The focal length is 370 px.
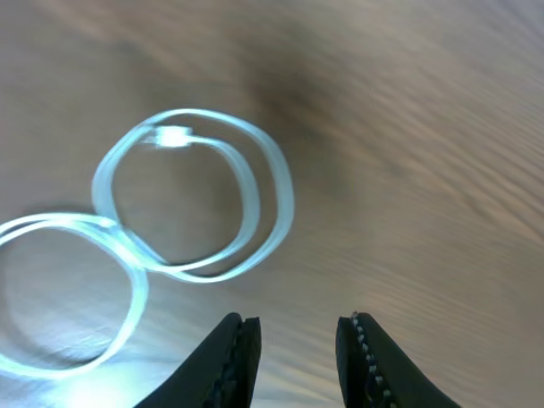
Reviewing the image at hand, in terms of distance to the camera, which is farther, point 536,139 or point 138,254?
point 536,139

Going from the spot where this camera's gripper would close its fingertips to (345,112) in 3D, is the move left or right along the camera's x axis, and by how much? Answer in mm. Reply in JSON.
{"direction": "right", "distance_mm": 53}

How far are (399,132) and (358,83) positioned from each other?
0.053m

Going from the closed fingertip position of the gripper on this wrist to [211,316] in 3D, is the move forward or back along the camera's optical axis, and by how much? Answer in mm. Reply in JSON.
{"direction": "forward", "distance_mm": 155}

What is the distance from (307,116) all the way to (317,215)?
7.9 centimetres

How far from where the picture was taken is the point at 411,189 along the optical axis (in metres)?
0.298

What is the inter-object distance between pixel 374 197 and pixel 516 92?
0.639 feet

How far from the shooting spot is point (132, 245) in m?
0.245

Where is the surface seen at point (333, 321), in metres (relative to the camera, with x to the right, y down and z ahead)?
(0.046, 0.086, 0.268)

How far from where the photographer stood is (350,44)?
12.00 inches

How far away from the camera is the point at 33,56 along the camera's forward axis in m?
0.250

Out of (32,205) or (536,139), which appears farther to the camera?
(536,139)

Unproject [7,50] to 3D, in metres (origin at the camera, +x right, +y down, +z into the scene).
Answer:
(-0.169, -0.098, 0.247)

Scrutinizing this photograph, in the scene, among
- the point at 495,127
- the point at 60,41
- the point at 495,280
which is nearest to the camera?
the point at 60,41

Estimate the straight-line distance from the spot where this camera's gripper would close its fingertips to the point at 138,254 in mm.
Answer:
176

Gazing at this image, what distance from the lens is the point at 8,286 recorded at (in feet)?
0.748

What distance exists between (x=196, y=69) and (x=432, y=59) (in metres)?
0.209

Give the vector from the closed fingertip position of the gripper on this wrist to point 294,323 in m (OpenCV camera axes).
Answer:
(0.010, 0.051, 0.166)

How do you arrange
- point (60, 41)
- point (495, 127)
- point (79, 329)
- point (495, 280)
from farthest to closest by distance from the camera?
point (495, 127)
point (495, 280)
point (60, 41)
point (79, 329)

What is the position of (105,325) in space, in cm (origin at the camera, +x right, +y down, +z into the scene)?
(-10.3, 7.6, 23.6)

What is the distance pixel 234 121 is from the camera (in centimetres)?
27.3

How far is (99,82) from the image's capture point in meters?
0.256

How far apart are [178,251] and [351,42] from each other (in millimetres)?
219

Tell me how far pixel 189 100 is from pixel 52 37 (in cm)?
9.5

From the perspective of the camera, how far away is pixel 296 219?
272 millimetres

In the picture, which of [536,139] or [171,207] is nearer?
[171,207]

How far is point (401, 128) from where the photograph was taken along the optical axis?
0.304 meters
